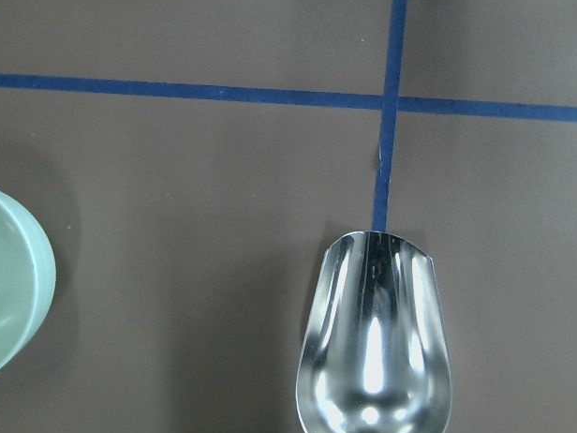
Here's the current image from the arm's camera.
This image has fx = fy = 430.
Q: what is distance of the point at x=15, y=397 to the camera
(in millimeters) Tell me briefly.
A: The camera is separated from the point at x=15, y=397 by 330 millimeters.
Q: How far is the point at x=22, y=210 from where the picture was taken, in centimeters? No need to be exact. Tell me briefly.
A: The z-distance from the camera to the point at x=22, y=210 is 30 centimeters.
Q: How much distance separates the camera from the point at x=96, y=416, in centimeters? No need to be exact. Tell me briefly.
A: From where the picture was taken, the point at x=96, y=416 is about 33 centimeters away.
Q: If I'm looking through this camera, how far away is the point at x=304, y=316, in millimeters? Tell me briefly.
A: Looking through the camera, the point at x=304, y=316 is about 310 millimeters away.
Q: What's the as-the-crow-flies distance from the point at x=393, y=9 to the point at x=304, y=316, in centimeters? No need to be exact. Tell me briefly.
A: The estimated distance from the point at x=304, y=316 to the point at x=393, y=9 is 22 centimeters.
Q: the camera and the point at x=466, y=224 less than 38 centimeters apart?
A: Yes.
